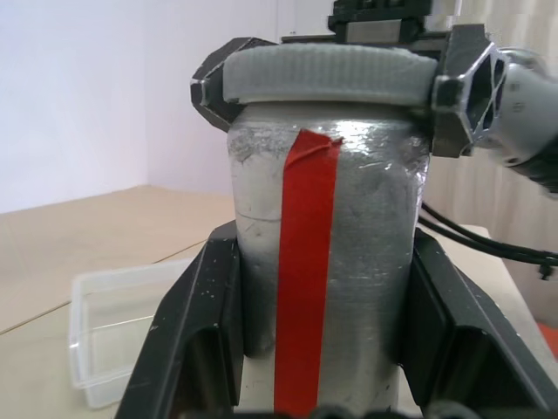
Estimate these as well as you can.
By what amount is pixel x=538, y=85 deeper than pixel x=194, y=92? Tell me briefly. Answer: Behind pixel x=194, y=92, at a greater camera distance, sits pixel x=538, y=85, by 12.3 centimeters.
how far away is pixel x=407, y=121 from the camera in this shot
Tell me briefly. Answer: The camera is separated from pixel x=407, y=121 by 6.4 centimeters.
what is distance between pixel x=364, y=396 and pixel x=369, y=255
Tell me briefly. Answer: A straight line from pixel x=364, y=396 to pixel x=369, y=255 would be 3.4 centimeters long.
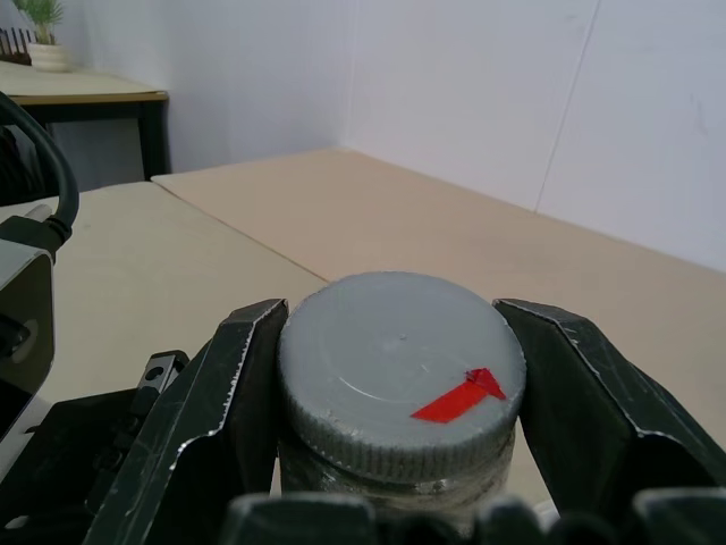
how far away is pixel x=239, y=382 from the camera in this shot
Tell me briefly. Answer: The camera is separated from pixel x=239, y=382 by 6.4 centimeters.
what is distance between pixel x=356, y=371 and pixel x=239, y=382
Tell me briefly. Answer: A straight line from pixel x=356, y=371 to pixel x=239, y=382 would be 2.0 centimeters long.
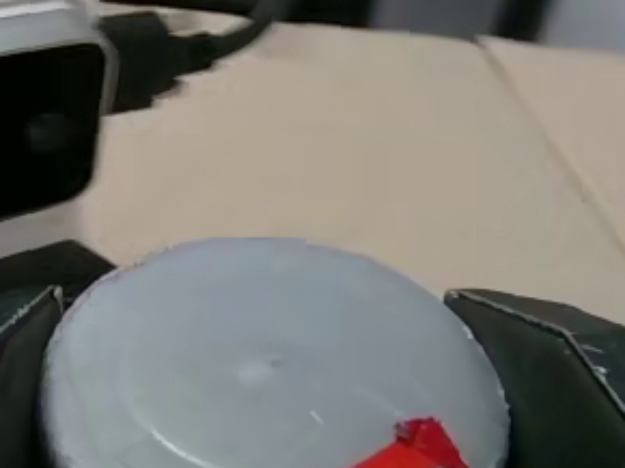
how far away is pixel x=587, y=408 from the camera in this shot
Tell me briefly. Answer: The camera is separated from pixel x=587, y=408 by 7.5 centimeters.
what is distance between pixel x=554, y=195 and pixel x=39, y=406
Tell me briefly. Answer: A straight line from pixel x=554, y=195 to pixel x=39, y=406 would be 47.8 centimeters long.
